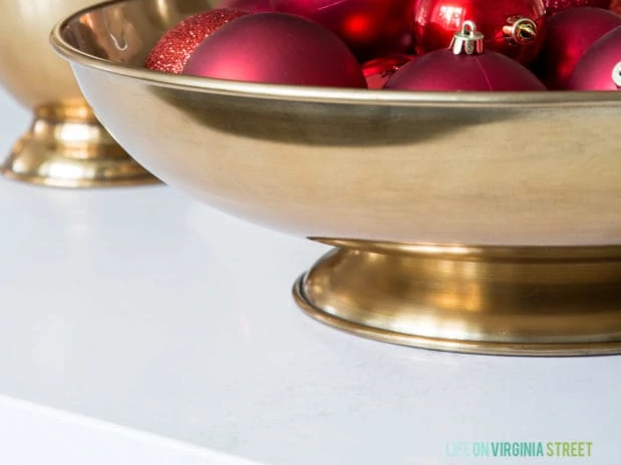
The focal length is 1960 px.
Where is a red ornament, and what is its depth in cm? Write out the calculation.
Position in the image: (276, 54)
Endpoints: (198, 48), (356, 60)
Span in the image = sqrt((356 - 198)^2 + (60 - 48)^2) = 158 px
Real span ≈ 7.2 cm
Depth = focal length * real span / span in the image = 1960 * 7.2 / 158 = 89.3 cm
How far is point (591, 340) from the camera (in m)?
0.908
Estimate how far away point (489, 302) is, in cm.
91.8
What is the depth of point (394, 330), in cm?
93.2
